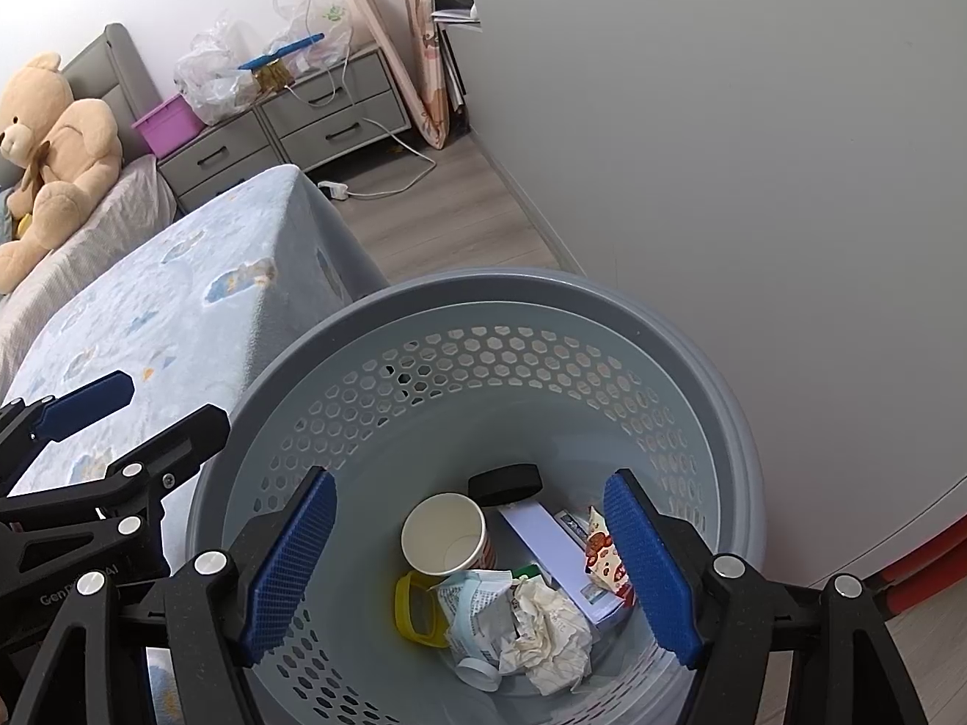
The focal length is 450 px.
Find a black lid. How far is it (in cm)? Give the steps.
Position in the image: (502, 482)
Edges: (467, 495), (540, 476)
Size in the image = sqrt((540 - 467)^2 + (495 - 476)^2) = 75 px
Real size: about 6.4 cm
Depth = focal length * real size / size in the image = 450 * 6.4 / 75 = 38.4 cm
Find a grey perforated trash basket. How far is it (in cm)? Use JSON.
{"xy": [725, 394], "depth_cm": 16.2}
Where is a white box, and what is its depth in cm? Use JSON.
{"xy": [546, 541], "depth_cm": 34.3}
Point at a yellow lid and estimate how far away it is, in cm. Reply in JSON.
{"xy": [415, 606], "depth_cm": 33.0}
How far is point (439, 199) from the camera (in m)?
1.31
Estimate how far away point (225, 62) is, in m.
1.08
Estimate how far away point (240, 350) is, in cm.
30.2
